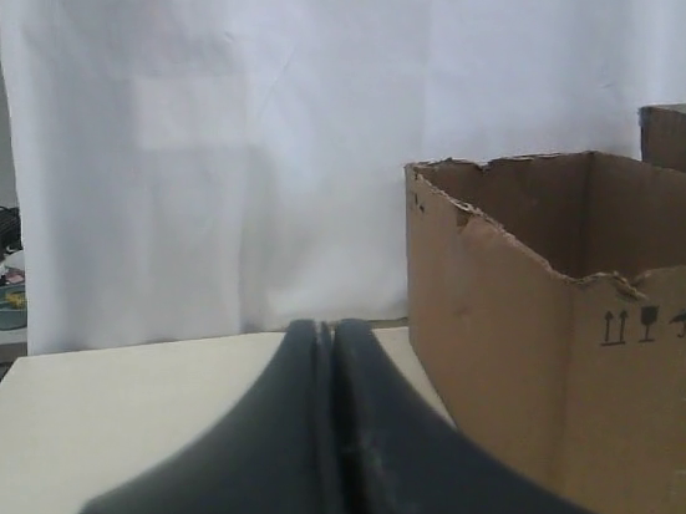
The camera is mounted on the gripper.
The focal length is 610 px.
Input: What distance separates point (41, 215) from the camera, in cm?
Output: approximately 64.9 cm
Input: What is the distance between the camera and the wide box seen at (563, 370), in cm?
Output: approximately 34.8 cm
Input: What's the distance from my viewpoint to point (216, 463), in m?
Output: approximately 0.066 m
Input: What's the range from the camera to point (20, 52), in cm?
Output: approximately 59.7 cm
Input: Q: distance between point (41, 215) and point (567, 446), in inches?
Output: approximately 21.8 in
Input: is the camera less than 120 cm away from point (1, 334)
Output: yes
